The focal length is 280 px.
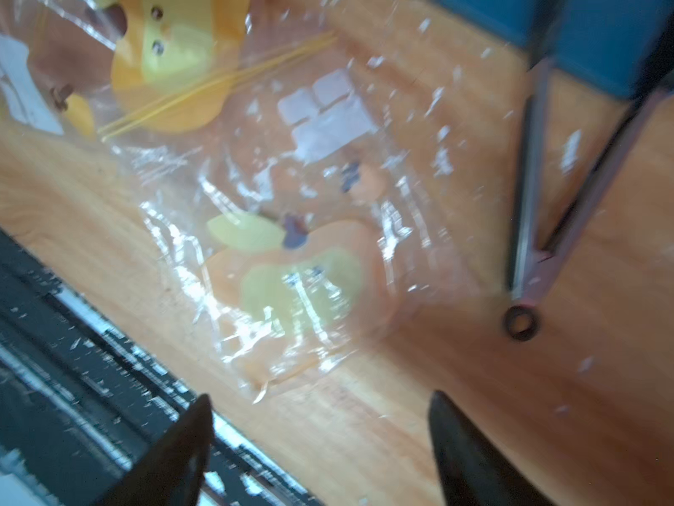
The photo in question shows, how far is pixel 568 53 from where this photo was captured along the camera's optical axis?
0.700 ft

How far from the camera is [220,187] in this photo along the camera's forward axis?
208 millimetres

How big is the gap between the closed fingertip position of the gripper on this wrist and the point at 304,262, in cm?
12.1

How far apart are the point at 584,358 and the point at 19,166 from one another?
1.453 ft

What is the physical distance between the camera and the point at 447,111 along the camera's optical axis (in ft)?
0.71

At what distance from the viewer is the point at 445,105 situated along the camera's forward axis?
216mm

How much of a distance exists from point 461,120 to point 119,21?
245 mm

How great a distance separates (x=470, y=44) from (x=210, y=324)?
27.8 cm

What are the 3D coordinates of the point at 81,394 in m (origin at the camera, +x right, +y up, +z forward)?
(-0.191, -0.098, 0.203)

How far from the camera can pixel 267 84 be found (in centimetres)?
21.3

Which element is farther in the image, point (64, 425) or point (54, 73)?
point (64, 425)

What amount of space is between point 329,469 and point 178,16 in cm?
31.0

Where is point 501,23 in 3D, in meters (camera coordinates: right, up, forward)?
(0.122, 0.160, 0.215)

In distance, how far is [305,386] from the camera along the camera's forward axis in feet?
0.67

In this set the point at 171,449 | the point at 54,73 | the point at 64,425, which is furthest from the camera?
the point at 64,425

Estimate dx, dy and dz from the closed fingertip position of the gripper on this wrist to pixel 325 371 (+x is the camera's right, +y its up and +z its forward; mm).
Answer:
(-5, -31, 109)

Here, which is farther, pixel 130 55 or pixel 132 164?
pixel 132 164

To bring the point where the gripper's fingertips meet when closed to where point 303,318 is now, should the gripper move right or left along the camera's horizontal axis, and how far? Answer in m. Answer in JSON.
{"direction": "left", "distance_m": 0.021}

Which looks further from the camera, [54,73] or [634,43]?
[634,43]

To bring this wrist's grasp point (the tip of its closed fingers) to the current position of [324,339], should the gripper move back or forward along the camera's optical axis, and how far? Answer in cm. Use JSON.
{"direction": "forward", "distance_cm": 10.9}

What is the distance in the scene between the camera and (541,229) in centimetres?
21.1

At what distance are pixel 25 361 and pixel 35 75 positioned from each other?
19.1 cm

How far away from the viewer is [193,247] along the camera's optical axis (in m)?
0.21

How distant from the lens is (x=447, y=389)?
20.5 centimetres

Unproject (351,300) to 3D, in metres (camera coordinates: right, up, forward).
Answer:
(0.010, -0.031, 0.207)

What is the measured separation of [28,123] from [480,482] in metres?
0.34

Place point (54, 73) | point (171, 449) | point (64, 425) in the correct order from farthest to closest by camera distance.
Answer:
point (64, 425)
point (54, 73)
point (171, 449)
